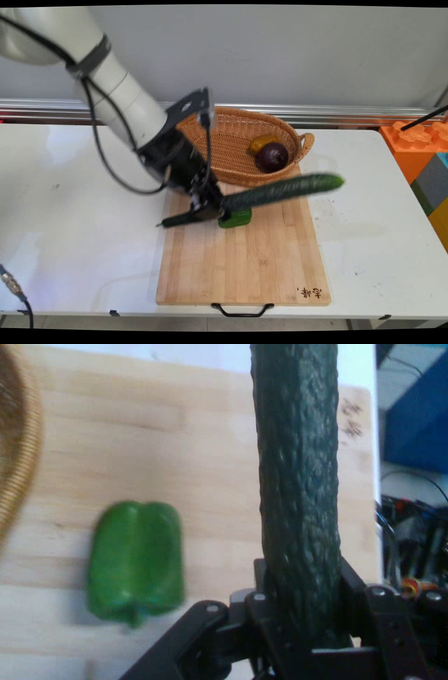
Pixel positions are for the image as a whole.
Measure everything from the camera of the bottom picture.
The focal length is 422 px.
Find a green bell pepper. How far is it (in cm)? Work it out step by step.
Position in the image: (137, 558)
Endpoints: (135, 501), (135, 628)
Size in the image = 628 - 501 = 127 px
Actual size ≈ 8.7 cm
Depth = focal length · actual size / size in the image = 422 · 8.7 / 127 = 28.9 cm
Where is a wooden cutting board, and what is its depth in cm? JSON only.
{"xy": [209, 435], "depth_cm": 37.5}
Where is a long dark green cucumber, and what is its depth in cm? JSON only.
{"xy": [299, 484], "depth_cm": 14.8}
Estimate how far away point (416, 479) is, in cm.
129.6
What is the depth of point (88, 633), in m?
0.311
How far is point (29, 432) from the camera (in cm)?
27.2
